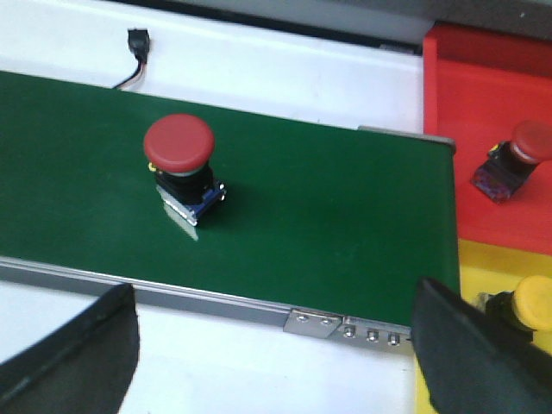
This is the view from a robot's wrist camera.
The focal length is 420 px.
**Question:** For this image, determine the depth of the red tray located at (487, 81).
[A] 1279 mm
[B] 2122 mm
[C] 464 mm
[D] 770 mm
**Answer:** C

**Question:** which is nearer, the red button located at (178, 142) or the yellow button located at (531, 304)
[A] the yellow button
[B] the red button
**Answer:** B

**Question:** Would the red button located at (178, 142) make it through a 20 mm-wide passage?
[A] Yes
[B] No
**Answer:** B

